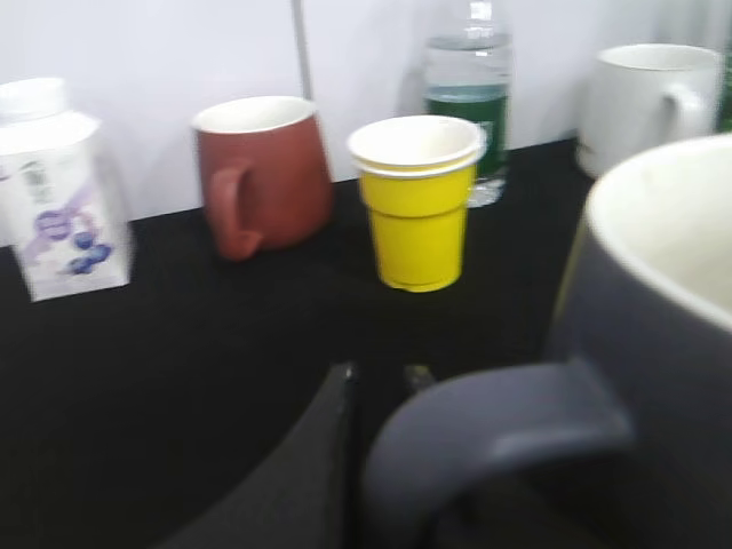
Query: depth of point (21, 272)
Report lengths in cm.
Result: 37.3cm
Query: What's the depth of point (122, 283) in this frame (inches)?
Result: 13.8in
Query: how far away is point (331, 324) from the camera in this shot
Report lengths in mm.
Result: 297mm
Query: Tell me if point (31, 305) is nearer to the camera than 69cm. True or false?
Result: True
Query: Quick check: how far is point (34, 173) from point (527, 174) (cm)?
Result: 33.9cm
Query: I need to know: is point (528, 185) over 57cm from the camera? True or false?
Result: False
